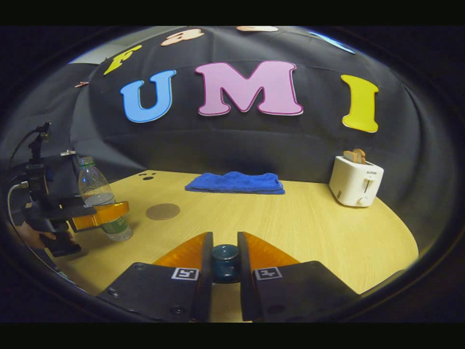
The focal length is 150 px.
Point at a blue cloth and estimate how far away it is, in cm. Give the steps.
Position in the image: (235, 182)
Edge pixels: (192, 181), (281, 183)
Size in the image = √((281 - 192)² + (183 - 181)²) = 89 px
Actual size ≈ 33.7 cm
Distance = focal length · actual size / size in the image = 150 · 33.7 / 89 = 56.8 cm
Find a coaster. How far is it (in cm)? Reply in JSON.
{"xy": [163, 211], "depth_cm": 42.2}
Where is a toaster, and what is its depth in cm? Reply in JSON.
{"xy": [355, 177], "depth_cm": 32.1}
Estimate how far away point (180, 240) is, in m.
0.301
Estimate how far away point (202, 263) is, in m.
0.085
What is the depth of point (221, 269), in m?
0.095
